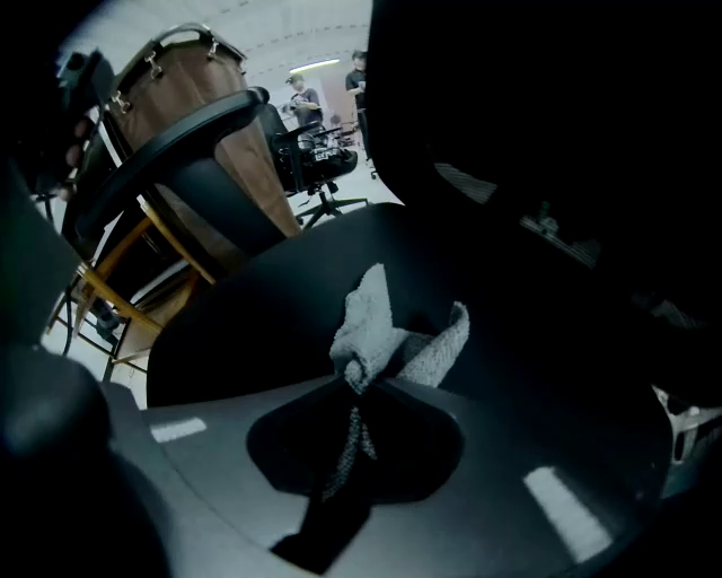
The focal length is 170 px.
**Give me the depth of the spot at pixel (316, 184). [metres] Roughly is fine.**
0.92 m from the camera.

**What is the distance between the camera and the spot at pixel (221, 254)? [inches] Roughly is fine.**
It's 19 in away.

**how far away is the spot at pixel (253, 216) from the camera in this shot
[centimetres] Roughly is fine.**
Depth: 19 cm.

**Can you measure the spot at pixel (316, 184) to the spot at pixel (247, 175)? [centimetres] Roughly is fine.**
About 63 cm, straight-line.

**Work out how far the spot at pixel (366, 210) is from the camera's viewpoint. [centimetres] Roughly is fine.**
Roughly 23 cm.

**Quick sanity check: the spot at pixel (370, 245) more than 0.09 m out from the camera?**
yes

